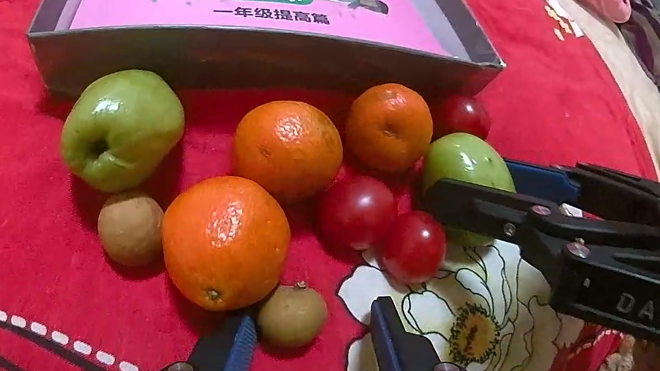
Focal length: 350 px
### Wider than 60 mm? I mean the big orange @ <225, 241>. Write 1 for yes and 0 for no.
0

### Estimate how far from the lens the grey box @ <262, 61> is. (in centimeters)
12.7 cm

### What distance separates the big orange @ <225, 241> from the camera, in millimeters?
94 mm

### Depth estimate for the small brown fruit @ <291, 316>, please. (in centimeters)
10.7 cm

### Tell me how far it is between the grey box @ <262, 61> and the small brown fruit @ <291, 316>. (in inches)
3.8 in

